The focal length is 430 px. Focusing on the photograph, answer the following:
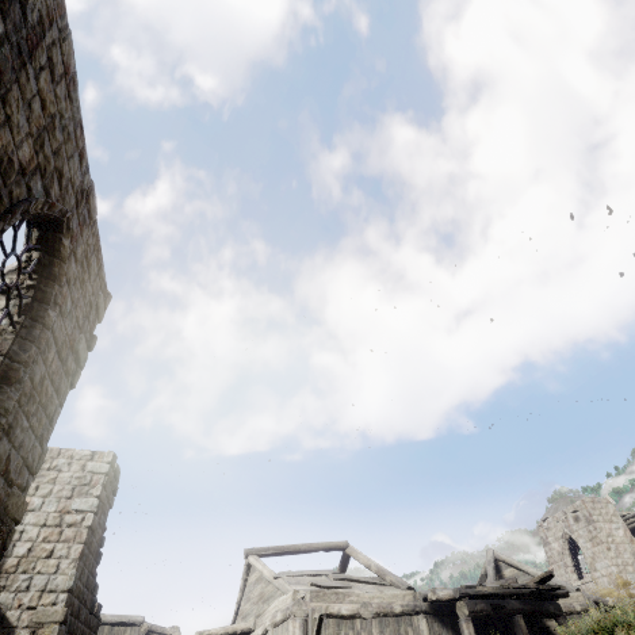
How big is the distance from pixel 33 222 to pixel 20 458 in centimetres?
344

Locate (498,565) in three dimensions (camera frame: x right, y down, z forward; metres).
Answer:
(10.13, 13.91, 22.91)

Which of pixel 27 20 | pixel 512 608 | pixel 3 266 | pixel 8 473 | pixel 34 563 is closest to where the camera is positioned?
pixel 27 20

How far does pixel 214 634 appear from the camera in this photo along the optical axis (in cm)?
1597

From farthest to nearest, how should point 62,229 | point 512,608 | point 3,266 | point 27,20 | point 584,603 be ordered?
1. point 584,603
2. point 512,608
3. point 62,229
4. point 3,266
5. point 27,20

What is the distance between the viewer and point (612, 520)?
85.6 feet

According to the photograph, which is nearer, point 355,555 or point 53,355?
point 53,355

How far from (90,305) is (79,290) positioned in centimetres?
75

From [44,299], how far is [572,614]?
903 inches

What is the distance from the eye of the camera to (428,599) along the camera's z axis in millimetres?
14986

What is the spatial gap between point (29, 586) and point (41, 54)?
41.5ft

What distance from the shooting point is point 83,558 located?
40.0ft

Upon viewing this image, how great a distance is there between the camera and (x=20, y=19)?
4904 millimetres

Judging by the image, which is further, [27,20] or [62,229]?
[62,229]

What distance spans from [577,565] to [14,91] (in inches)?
1508

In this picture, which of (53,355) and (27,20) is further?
(53,355)

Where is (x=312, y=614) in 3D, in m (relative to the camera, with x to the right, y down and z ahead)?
(-0.16, 8.71, 11.97)

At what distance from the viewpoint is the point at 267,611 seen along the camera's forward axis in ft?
51.5

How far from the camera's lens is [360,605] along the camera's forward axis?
14.4m

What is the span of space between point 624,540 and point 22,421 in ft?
107

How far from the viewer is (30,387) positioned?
625cm

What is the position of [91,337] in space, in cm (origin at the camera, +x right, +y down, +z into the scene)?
(-447, 45, 864)

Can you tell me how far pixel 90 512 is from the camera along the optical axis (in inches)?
501
